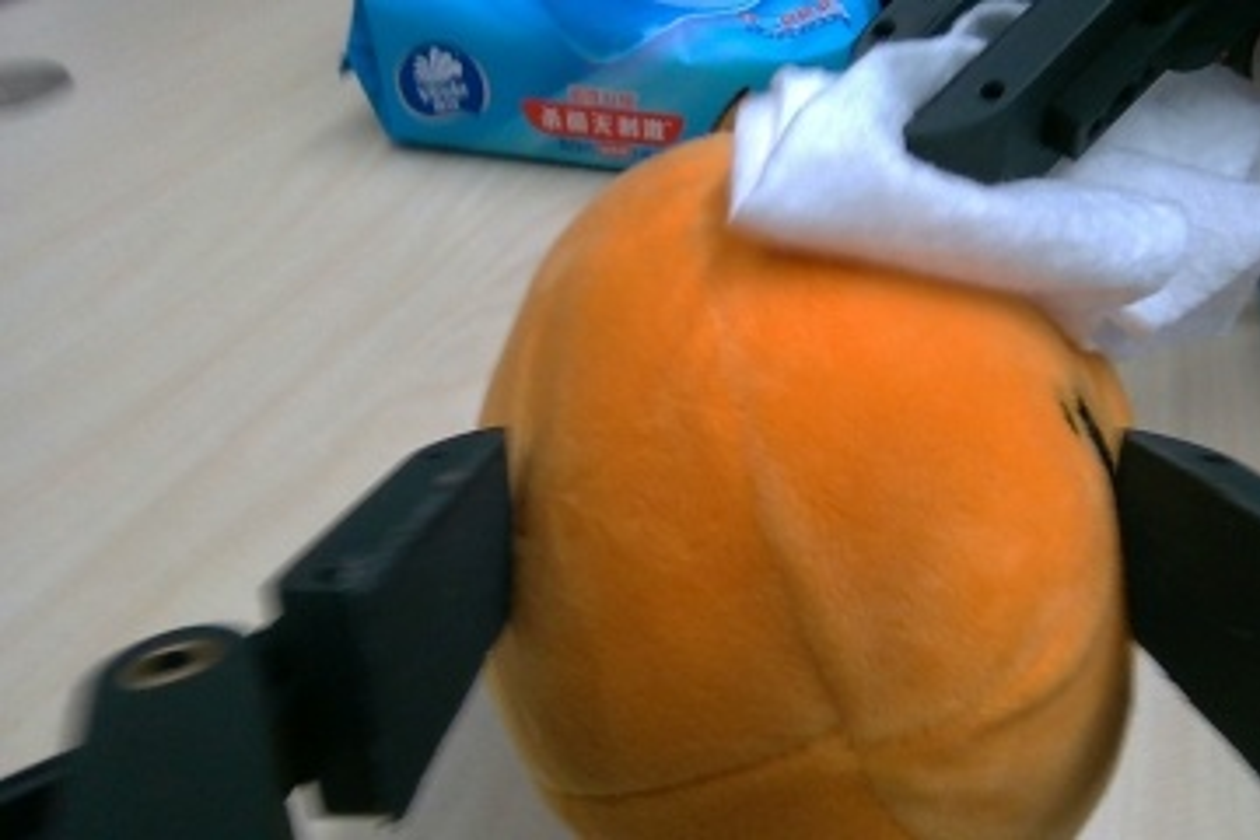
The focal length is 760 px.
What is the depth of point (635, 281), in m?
0.08
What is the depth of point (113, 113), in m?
0.32
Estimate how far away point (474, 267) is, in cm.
26.3
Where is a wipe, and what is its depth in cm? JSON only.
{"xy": [1146, 229], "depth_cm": 9.7}
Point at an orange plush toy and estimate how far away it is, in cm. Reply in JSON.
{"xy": [810, 656], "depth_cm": 7.4}
